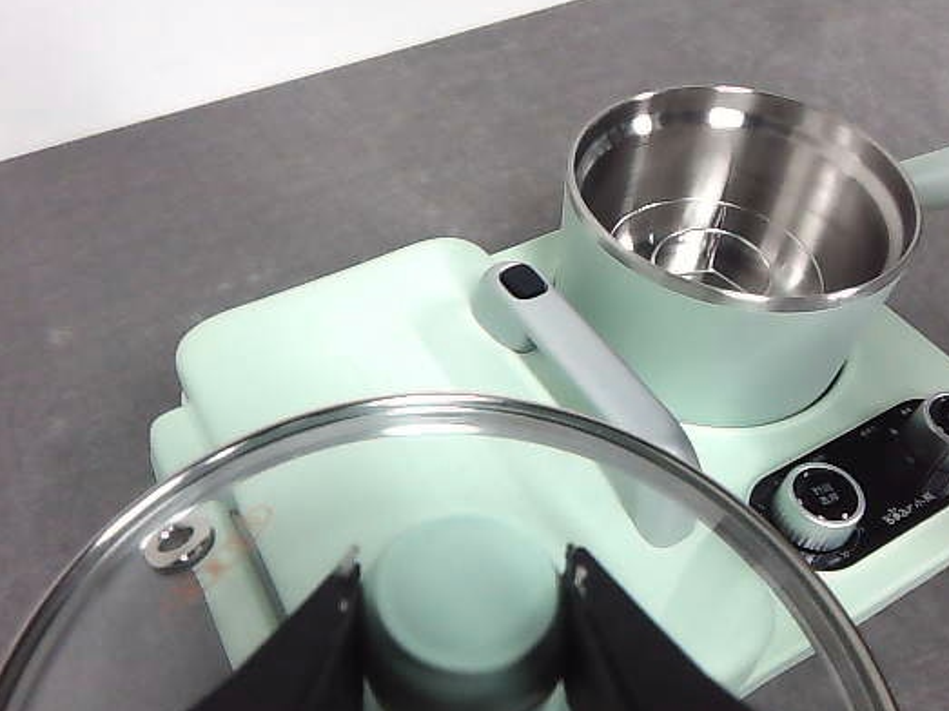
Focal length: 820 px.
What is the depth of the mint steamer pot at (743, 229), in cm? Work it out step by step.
True size ≈ 17.0 cm
Opposite edges: (723, 424), (799, 103)
Apparent size = √((799 − 723)² + (424 − 103)²) = 330 px
Depth = focal length × true size ÷ apparent size = 820 × 17.0 ÷ 330 = 42.2 cm
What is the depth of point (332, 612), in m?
0.102
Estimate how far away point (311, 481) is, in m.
0.191
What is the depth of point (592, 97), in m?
0.675
